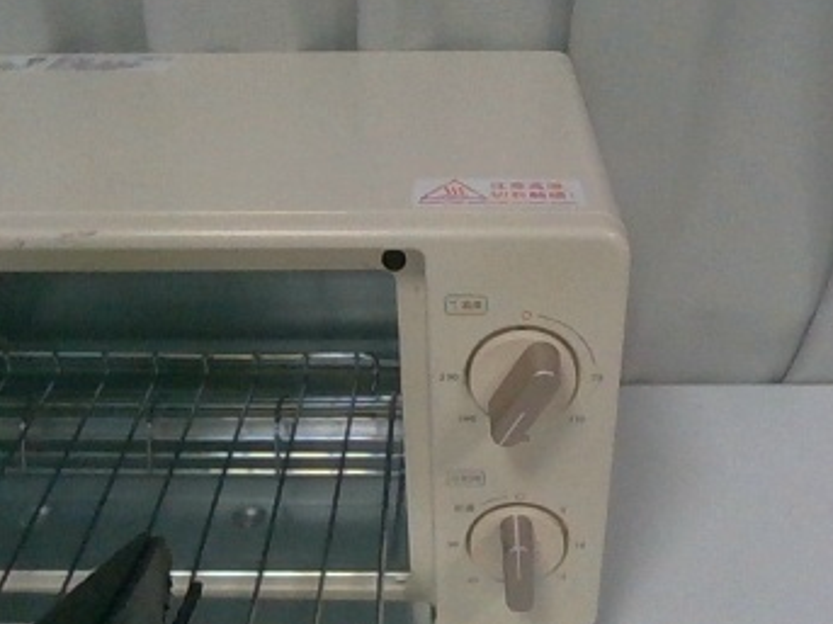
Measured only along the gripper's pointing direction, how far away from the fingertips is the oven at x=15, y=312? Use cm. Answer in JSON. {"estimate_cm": 34.8}
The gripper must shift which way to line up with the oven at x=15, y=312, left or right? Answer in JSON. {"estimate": "left"}
